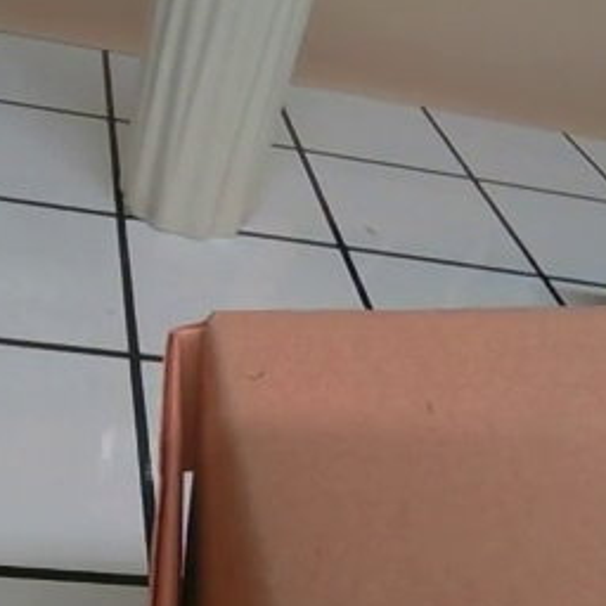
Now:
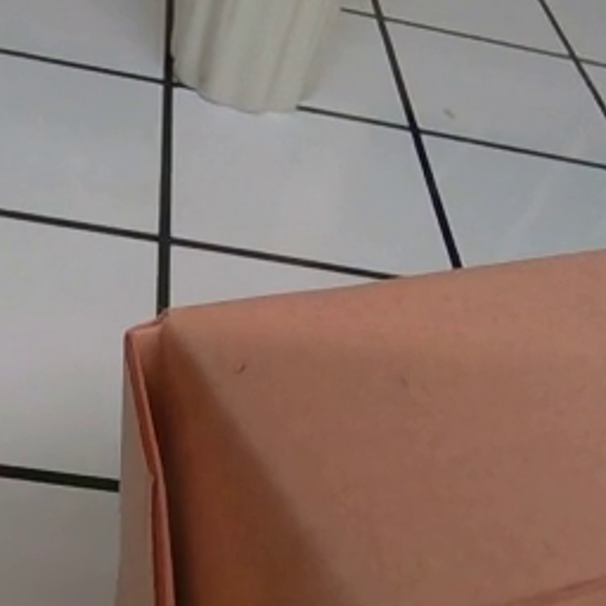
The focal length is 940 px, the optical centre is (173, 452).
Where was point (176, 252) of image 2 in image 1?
[145, 366]
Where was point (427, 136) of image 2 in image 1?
[353, 251]
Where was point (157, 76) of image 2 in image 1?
[110, 210]
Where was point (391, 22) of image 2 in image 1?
[311, 153]
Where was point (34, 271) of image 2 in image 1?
[21, 390]
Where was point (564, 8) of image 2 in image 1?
[459, 134]
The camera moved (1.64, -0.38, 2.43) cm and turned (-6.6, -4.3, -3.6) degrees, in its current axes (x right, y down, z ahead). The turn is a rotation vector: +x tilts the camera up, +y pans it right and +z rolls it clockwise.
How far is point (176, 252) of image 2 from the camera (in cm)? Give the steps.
In image 1: (145, 366)
Lens distortion: small
Corrected for the turn = (145, 366) rotated by (6.6, 4.3, 3.6) degrees = (225, 256)
Parallax in x = 225 - 176 = 49 px
Pixels from centre = 225 - 173 = 52 px
Depth = (focal length * move right - pixels from centre * move ahead) / parallax = (940 * 1.64 - 52 * 2.43) / 49 = (1541.6 - 126.36) / 49 = 1415.24 / 49 = 28.9 cm
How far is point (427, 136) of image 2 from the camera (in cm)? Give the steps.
In image 1: (353, 251)
Lens distortion: small
Corrected for the turn = (353, 251) rotated by (6.6, 4.3, 3.6) degrees = (451, 144)
Parallax in x = 451 - 427 = 24 px
Pixels from centre = 451 - 173 = 278 px
Depth = (focal length * move right - pixels from centre * move ahead) / parallax = (940 * 1.64 - 278 * 2.43) / 24 = (1541.6 - 675.54) / 24 = 866.06 / 24 = 36.1 cm
